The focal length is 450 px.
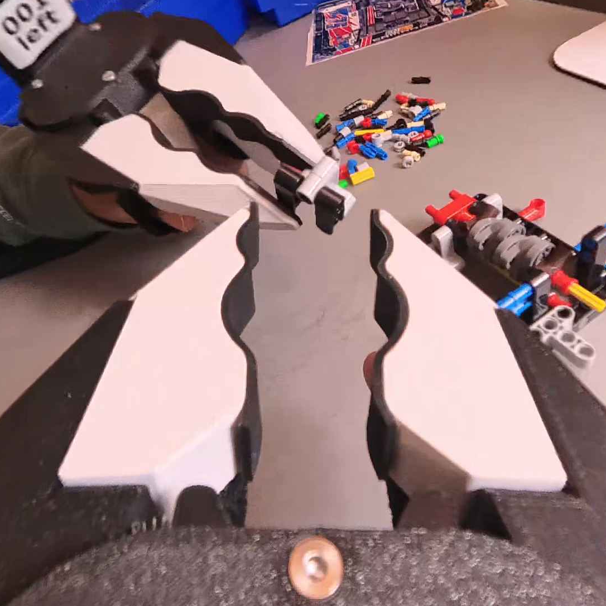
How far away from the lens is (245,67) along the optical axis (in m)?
0.18

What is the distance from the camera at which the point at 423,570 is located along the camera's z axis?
0.174ft

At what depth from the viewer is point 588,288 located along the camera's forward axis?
0.631ft

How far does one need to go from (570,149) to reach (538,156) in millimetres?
18

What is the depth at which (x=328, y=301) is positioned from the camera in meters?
0.25

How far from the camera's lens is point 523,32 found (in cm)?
35.4

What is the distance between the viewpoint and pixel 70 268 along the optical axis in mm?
353

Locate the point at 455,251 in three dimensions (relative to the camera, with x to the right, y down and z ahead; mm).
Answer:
(79, -29, 228)

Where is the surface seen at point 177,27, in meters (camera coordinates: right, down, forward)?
(-0.058, -0.130, 0.197)

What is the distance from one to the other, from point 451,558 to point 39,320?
1.108 ft

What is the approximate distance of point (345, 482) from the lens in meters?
0.19

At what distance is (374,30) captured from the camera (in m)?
0.45

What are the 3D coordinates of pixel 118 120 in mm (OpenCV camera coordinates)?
(-79, -80, 187)

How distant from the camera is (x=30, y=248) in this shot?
35.9 cm
